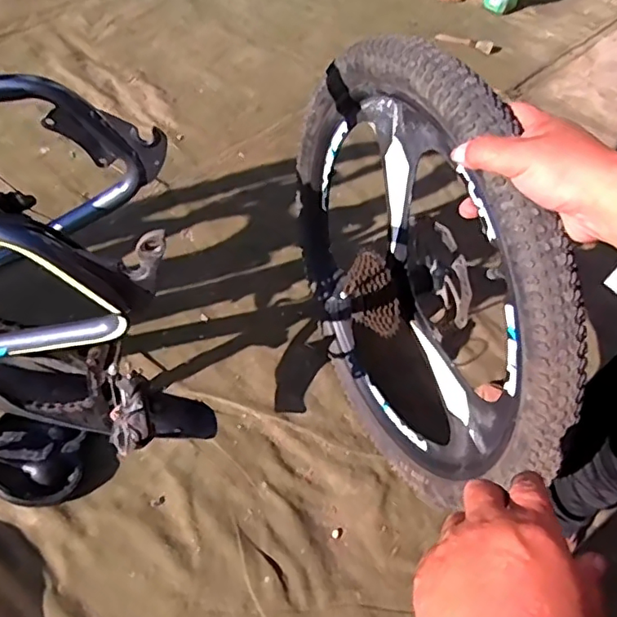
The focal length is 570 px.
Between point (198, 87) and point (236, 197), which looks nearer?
point (236, 197)

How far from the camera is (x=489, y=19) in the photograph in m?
1.609

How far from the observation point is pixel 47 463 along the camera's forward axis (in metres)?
0.760

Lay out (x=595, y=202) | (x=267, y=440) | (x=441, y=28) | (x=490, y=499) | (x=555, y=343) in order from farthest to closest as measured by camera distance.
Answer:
1. (x=441, y=28)
2. (x=267, y=440)
3. (x=555, y=343)
4. (x=595, y=202)
5. (x=490, y=499)

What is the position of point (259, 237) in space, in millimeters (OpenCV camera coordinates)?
(-92, -136, 1079)

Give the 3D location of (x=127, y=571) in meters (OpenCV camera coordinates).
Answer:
(-0.231, 0.337, 0.726)

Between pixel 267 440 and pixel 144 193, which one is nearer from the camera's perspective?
pixel 267 440

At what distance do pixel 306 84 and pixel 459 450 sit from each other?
1.041 meters

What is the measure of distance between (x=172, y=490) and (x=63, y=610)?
18.8cm

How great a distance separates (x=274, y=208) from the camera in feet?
3.635

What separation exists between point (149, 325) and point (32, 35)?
88.7 cm

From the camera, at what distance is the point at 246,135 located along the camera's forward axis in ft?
4.206

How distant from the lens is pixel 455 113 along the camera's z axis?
0.468m

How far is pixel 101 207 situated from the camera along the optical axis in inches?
19.72

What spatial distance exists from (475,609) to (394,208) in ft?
1.442

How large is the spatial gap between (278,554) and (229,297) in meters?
0.436

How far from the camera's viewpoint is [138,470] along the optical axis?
798 mm

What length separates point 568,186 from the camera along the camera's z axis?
1.288ft

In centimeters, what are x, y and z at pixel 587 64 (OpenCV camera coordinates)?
(75.9, -66.6, 154.4)

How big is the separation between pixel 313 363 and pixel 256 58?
0.890 meters

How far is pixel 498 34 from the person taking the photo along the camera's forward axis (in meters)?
1.585

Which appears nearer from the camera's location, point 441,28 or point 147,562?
point 147,562

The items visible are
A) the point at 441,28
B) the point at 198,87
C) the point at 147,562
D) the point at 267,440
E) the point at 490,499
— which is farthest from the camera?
the point at 441,28
